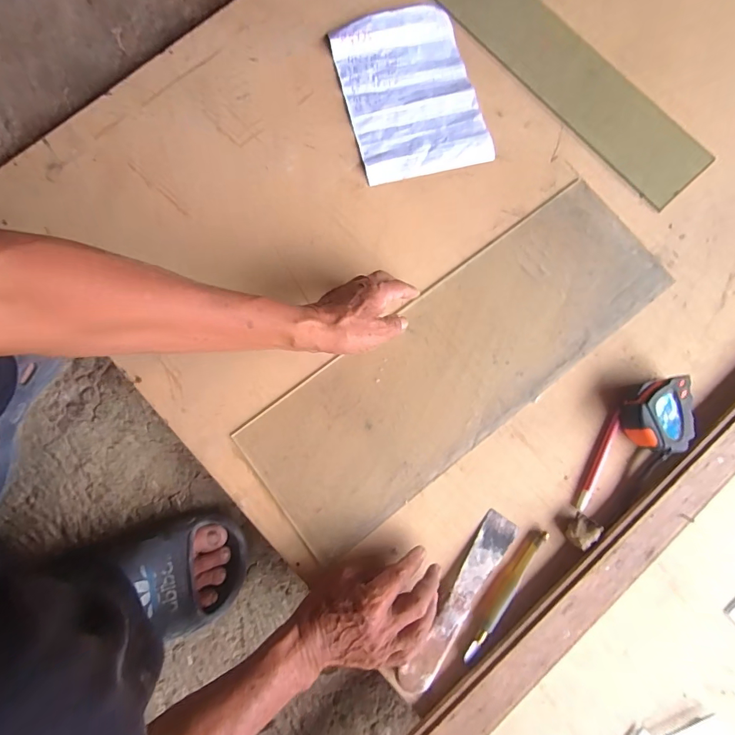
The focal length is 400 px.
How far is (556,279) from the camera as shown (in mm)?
513

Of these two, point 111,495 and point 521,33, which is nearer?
point 111,495

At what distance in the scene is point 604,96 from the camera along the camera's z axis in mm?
563

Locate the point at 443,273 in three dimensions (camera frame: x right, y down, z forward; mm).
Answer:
(97, -121, 515)

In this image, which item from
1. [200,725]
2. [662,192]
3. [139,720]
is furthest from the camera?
[662,192]

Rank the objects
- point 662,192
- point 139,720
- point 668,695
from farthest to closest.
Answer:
point 662,192
point 668,695
point 139,720

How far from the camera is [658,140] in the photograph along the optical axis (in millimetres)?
554

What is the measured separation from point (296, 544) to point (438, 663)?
0.625 ft

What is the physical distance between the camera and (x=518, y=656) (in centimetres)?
41.8

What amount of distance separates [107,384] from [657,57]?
879 millimetres

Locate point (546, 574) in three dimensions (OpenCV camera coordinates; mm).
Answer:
(200, 231, 449)

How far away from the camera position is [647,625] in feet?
1.462

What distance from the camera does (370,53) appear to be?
56.3 centimetres

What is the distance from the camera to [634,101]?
1.851 ft

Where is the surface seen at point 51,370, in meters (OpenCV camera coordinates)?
(-0.395, 0.003, 0.503)

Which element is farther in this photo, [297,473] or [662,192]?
[662,192]

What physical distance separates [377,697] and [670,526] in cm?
38.7

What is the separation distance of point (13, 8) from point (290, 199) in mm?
547

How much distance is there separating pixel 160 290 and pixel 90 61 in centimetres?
56.1

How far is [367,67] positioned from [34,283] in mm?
520

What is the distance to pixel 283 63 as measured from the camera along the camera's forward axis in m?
0.555

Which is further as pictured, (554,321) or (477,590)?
(554,321)

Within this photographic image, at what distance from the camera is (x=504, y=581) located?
1.453 feet
